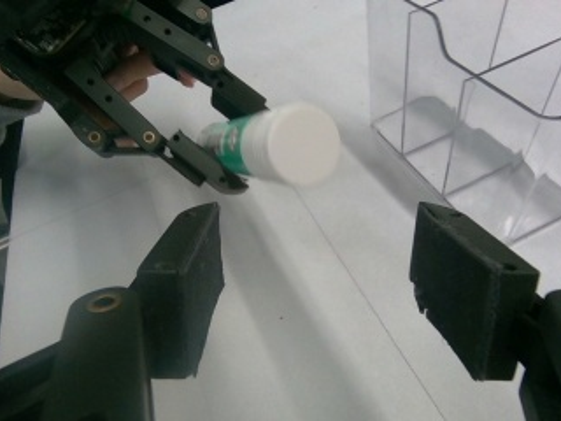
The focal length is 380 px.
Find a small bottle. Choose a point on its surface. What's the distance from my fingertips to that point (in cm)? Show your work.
Where the fingertips would meet: at (313, 232), depth ~ 11.2 cm
Small bottle: at (277, 144), depth ~ 12.5 cm
Ahead = object depth - fingertip depth = 12.5 - 11.2 = 1.3 cm
Right of the fingertips ~ -1.1 cm
Down from the fingertips ~ -2.8 cm
Distance = sqrt(ahead**2 + right**2 + down**2) = sqrt(1.3**2 + (-1.1)**2 + (-2.8)**2) = 3.3 cm
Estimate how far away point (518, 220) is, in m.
0.174
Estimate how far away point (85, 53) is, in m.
0.167
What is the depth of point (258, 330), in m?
0.197
